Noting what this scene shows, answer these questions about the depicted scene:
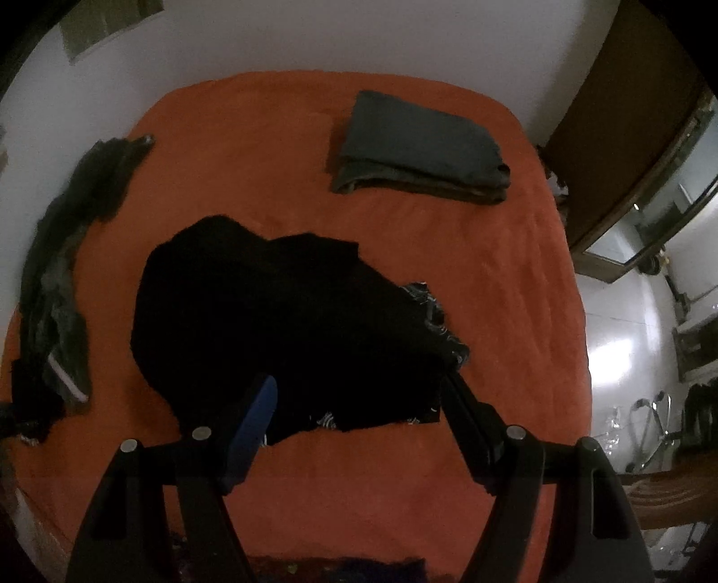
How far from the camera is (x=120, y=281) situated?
16.51 inches

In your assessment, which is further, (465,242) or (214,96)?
(214,96)

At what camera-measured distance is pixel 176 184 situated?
20.38 inches

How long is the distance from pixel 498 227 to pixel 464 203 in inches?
3.64

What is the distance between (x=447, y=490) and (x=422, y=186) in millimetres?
573

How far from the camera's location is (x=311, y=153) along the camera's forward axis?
0.569 m

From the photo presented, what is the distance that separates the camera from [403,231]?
20.03 inches

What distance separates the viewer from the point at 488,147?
529 mm

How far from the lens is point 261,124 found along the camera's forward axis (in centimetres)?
60.8

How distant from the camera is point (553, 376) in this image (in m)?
0.426

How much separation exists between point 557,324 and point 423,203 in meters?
0.384

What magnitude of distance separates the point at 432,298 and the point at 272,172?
0.429 m

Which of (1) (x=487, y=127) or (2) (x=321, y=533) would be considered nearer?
(2) (x=321, y=533)

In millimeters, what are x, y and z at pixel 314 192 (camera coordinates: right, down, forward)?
(-85, -223, 526)

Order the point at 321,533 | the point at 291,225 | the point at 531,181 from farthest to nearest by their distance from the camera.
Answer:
1. the point at 531,181
2. the point at 291,225
3. the point at 321,533

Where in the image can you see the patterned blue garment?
(359, 567)

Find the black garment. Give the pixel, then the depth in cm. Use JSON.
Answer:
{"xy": [287, 323], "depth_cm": 35.5}

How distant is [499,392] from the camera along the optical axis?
1.359ft

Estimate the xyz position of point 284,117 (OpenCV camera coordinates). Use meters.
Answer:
(-0.199, -0.511, 0.623)
